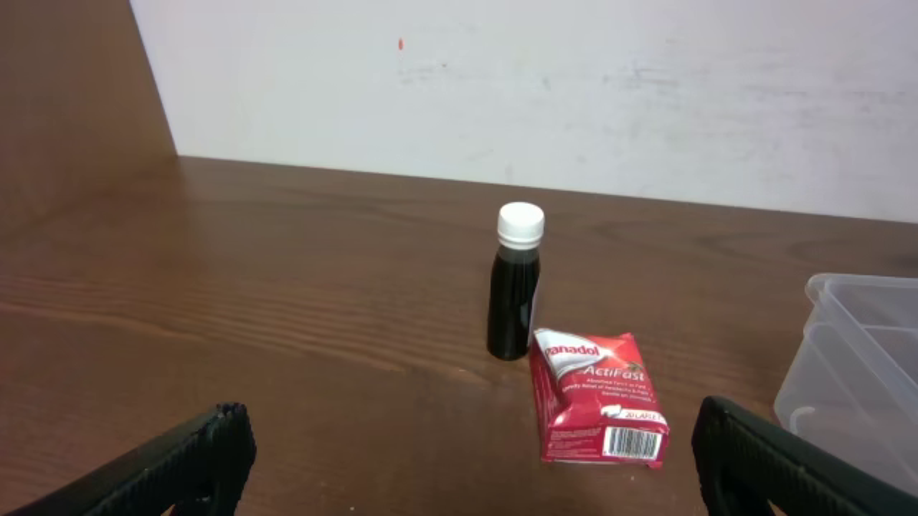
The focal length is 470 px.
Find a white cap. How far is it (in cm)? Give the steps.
Location: (521, 221)
Endpoints: (521, 202), (521, 248)
Span in the image = 248 - 202 = 46 px
Physical span ~ 3.1 cm
Distance from the camera = focal length * physical span / span in the image = 470 * 3.1 / 46 = 31.7 cm
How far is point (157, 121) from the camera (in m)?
0.663
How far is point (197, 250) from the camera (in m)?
0.472
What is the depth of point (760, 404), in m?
0.313
